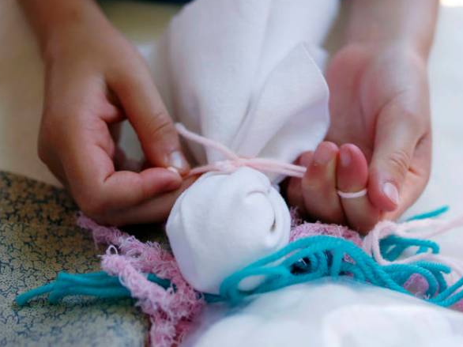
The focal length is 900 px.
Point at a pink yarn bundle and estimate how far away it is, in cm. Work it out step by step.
Location: (146, 291)
Opposite edges: (83, 215), (187, 330)
Apparent size = √((187 - 83)² + (330 - 215)²) = 155 px
Actual size ≈ 6.3 cm
Distance = focal length · actual size / apparent size = 900 · 6.3 / 155 = 36.6 cm
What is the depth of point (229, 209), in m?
0.354
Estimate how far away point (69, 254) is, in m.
0.401
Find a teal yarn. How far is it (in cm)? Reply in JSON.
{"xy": [299, 271], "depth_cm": 37.9}
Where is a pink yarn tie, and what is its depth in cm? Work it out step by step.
Location: (246, 161)
Opposite edges: (178, 133), (363, 194)
Apparent size = √((363 - 178)² + (194 - 133)²) = 195 px
Actual size ≈ 8.7 cm
Distance = focal length · actual size / apparent size = 900 · 8.7 / 195 = 40.2 cm
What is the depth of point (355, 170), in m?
0.385
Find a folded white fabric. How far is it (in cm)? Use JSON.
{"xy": [244, 109], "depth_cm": 41.6}
